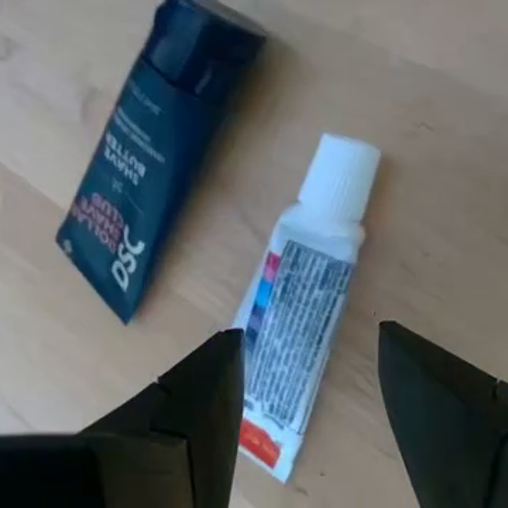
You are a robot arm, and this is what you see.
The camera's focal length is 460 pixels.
If a scanner read the photo column by column starting from the right, which would it reach first: the small white toothpaste tube at [302, 302] or the dark blue tube at [154, 144]? The small white toothpaste tube.
Which way does the small white toothpaste tube at [302, 302] slide in the picture if it's pulled toward the dark blue tube at [154, 144], left or right? Left.
In pixel coordinates with the origin at the top-left and y increasing downward, which has the smaller y value: the dark blue tube at [154, 144] or the small white toothpaste tube at [302, 302]? The dark blue tube.
